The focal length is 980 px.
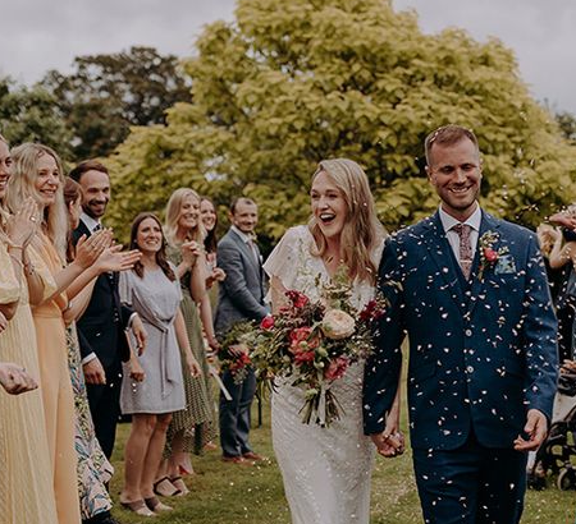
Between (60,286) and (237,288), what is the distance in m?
4.39

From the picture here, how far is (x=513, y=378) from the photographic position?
4.25m

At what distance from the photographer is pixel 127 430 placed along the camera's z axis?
12642 mm

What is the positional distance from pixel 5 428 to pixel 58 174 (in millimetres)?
1694

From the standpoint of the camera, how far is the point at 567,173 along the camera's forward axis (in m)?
24.7

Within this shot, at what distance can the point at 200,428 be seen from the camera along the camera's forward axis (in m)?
10.4

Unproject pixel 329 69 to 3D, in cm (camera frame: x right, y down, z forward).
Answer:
(107, -493, 2527)

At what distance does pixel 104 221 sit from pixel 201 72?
487 centimetres

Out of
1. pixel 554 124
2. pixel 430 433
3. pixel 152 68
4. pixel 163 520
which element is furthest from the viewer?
pixel 152 68

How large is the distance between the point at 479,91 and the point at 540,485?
18471mm

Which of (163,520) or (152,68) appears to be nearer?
(163,520)

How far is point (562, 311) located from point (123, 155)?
64.9 feet

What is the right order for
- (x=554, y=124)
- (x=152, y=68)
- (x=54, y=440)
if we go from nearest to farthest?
(x=54, y=440), (x=554, y=124), (x=152, y=68)

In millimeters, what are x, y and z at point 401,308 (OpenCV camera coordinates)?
(512, 211, 4413)

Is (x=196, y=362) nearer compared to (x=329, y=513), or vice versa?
(x=329, y=513)

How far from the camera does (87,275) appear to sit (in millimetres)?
5824

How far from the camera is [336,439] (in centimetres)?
459

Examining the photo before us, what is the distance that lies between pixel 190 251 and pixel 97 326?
185cm

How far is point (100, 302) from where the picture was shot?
7.66 metres

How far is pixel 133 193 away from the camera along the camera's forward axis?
27.4 m

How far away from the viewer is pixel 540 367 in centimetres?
417

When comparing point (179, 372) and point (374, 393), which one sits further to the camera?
point (179, 372)

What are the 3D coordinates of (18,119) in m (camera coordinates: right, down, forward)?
(-8.80, -4.67, 33.02)
